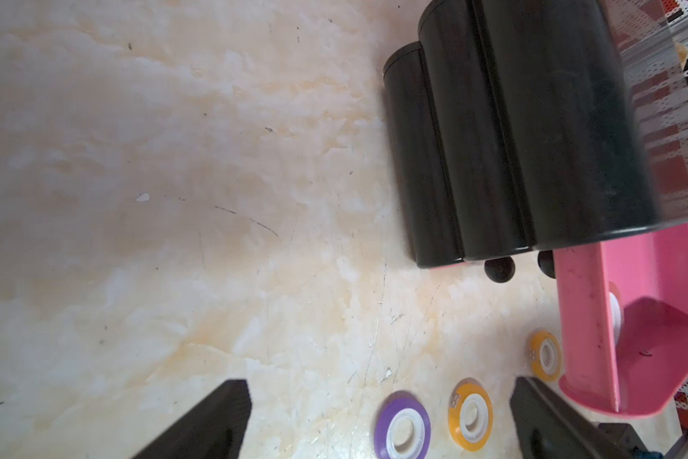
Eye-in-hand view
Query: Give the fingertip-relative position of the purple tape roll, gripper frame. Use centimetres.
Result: Shift 2.0cm to the right, 17.8cm down and 7.0cm forward.
